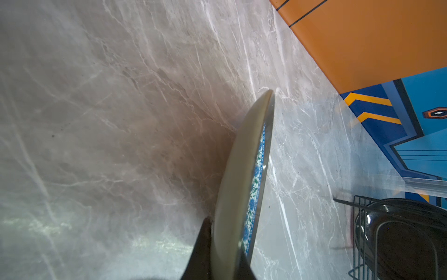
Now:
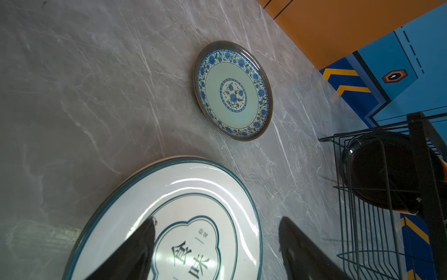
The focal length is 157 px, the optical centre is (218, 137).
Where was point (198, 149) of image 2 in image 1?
out of view
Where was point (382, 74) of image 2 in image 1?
[425, 108]
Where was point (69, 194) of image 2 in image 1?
out of view
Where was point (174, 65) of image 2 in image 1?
[107, 159]
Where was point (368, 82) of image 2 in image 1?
[402, 114]
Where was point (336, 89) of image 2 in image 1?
[357, 115]
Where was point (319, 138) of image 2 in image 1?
[335, 198]
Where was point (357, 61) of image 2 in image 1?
[396, 91]
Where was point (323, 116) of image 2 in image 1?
[341, 162]
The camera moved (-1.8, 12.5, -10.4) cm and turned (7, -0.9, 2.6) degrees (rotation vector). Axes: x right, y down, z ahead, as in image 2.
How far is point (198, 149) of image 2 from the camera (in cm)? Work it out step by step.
In image 1: out of view, so can't triangulate
Depth by eye ≈ 21.4 cm
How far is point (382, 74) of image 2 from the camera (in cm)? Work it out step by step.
In image 1: (425, 108)
Lens distortion: small
With the camera's turn undone = (425, 108) rotated by (-7, 0.9, -2.6) degrees = (427, 118)
Disparity in x = 427 - 382 = 45 px
Pixels from centre = 427 - 218 = 209 px
Depth = (focal length × move right - pixels from centre × move ahead) / disparity = (157 × (-1.8) - 209 × (-10.4)) / 45 = (-282.6 - (-2173.6)) / 45 = 1891 / 45 = 42.0 cm
